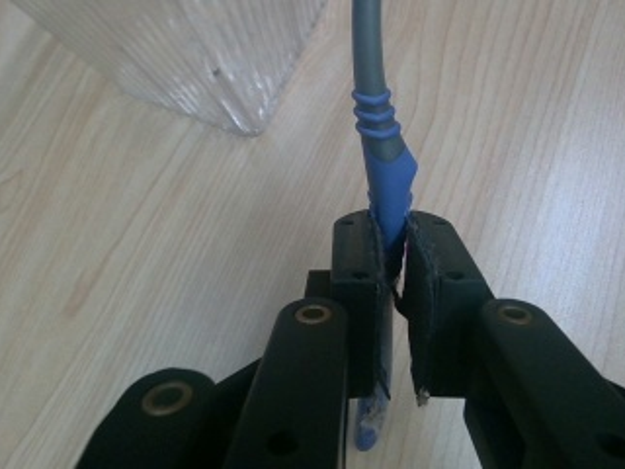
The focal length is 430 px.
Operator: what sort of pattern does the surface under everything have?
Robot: it has a light wood grain pattern with thin streaks.
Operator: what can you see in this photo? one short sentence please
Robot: a black gripper holding a blue and grey handled item, a clear ribbed plastic thing and a light wood surface.
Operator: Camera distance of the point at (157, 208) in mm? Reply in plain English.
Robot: Depth: 196 millimetres.
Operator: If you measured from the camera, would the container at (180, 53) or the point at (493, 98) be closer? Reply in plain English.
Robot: I'd say the container at (180, 53).
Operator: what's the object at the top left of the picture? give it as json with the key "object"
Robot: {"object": "clear ribbed plastic container"}
